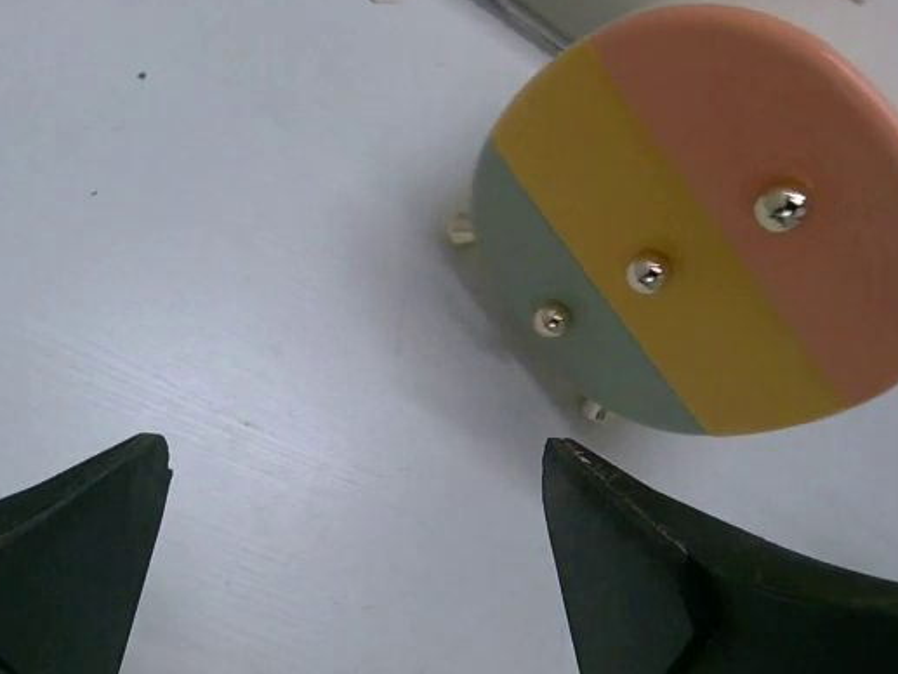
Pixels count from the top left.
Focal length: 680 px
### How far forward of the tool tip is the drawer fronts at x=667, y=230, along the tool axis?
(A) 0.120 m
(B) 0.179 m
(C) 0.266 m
(B)

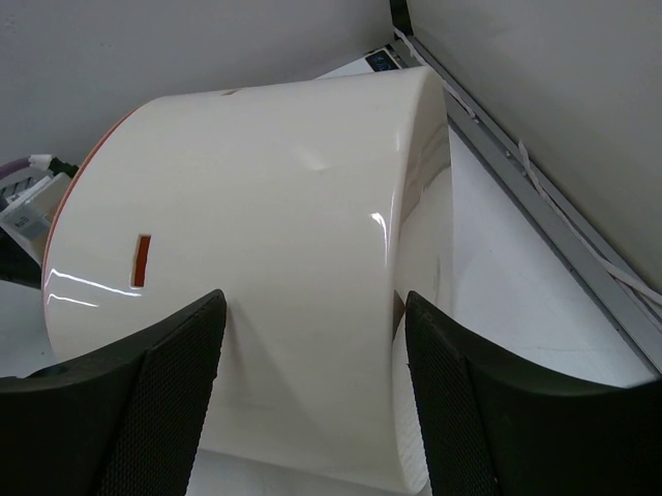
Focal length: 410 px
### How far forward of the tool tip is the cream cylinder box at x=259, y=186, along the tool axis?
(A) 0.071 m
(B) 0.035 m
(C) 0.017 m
(B)

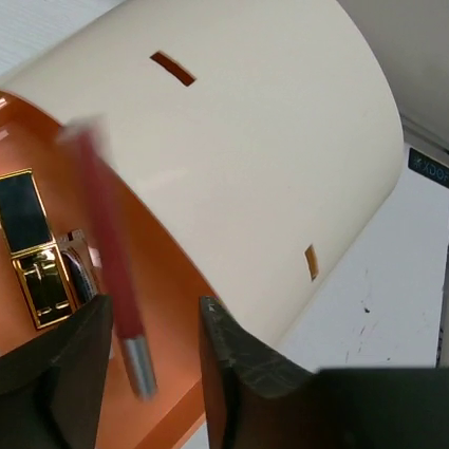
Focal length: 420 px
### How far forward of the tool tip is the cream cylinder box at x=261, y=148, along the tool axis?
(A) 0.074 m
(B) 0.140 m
(A)

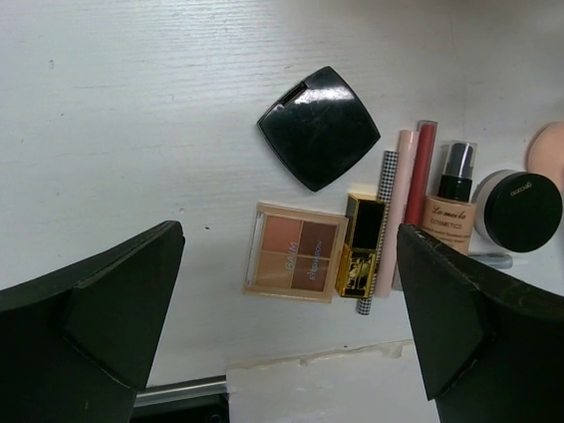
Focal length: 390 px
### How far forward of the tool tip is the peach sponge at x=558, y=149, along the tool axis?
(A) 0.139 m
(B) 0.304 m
(A)

